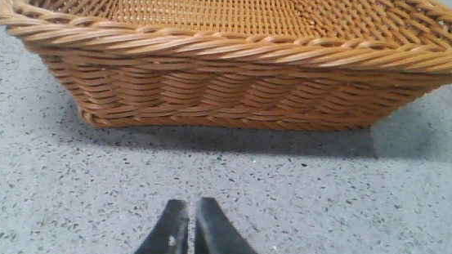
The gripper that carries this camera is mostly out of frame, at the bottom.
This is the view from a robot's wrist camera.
Prompt: so is the brown wicker basket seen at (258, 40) left of the tool tip or what
Response: No

Prompt: How far forward is the brown wicker basket, measured from the fingertips along where the gripper points? Answer in centimetres. Digits only.
Response: 8.5

Prompt: In the gripper's frame of reference, is the brown wicker basket up or down from the jaws' axis, and how much? Answer in centimetres. Digits only. Use signs: + is up.
Response: 4.7

